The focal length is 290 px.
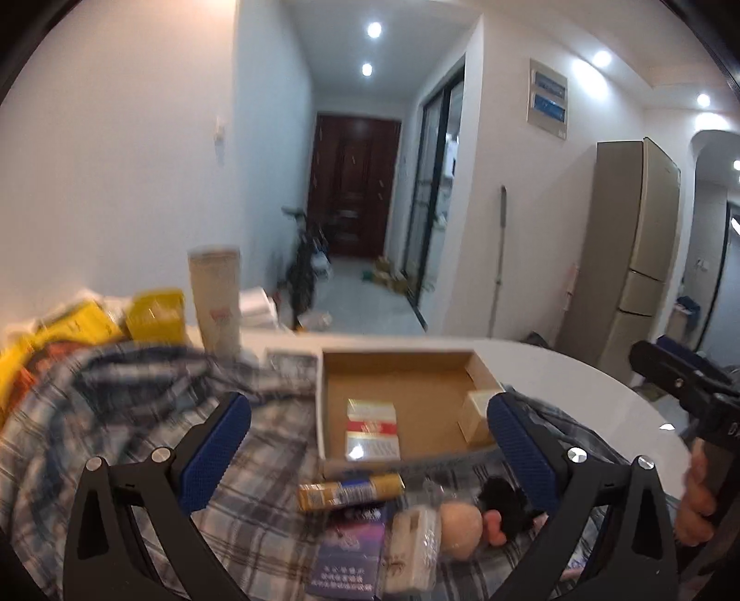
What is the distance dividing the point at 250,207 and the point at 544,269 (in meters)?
1.907

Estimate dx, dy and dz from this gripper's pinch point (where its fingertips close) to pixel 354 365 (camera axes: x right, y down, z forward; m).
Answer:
(-0.022, 0.041, 0.271)

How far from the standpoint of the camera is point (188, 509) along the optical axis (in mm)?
52

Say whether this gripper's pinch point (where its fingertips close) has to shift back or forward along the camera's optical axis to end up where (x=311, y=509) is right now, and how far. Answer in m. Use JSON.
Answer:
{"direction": "forward", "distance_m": 0.042}

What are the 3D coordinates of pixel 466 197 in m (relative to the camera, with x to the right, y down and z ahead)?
(0.531, -0.630, 1.407)

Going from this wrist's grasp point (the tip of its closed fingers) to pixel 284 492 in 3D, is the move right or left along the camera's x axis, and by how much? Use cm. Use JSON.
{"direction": "left", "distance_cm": 8.2}

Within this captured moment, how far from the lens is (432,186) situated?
233.3cm

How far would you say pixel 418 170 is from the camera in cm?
280.3

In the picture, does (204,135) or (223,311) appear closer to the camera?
(223,311)

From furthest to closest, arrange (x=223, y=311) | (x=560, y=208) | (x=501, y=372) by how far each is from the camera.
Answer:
(x=560, y=208)
(x=501, y=372)
(x=223, y=311)

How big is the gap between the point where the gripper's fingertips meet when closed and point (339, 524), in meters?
0.145

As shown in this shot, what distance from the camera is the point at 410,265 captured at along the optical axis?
2.958 metres

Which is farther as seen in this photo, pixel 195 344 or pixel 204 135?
pixel 204 135

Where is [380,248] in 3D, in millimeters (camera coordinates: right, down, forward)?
(160, -952, 4159)

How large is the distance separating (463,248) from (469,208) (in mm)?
225

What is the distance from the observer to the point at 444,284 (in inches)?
66.72

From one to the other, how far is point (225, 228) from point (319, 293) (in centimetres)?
159.1

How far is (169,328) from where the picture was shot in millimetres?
331

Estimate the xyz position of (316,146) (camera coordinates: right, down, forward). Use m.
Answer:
(-0.765, -2.343, 3.492)

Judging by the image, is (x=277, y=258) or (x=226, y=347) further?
(x=277, y=258)

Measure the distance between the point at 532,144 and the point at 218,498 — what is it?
1903 mm

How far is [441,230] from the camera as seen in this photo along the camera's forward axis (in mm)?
2498

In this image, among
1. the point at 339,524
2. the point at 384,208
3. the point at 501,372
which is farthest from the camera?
the point at 384,208

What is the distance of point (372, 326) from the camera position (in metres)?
2.313

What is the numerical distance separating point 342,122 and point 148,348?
4146 mm

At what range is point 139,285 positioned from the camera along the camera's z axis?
652 mm

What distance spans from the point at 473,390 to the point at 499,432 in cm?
32.5
